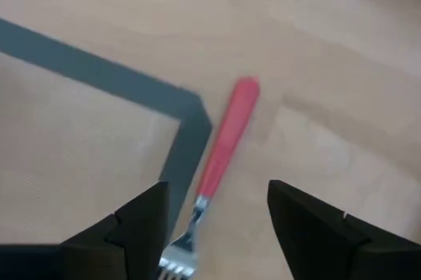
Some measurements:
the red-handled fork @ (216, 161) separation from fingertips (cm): 9.5
